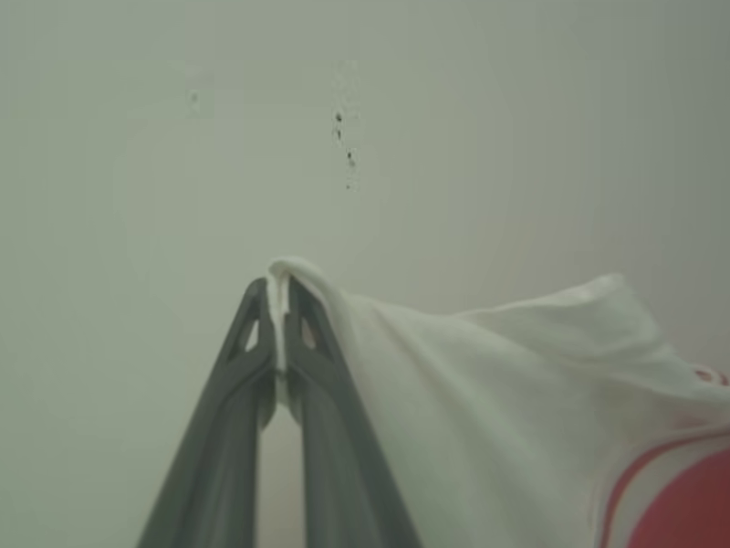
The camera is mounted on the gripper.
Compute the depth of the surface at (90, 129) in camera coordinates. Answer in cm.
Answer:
32.6 cm
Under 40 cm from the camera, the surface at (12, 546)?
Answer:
yes
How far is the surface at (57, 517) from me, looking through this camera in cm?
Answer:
23.3 cm
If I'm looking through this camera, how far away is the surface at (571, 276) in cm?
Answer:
31.4 cm
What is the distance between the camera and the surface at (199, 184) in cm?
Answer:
31.4 cm
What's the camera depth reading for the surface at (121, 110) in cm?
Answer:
33.2 cm
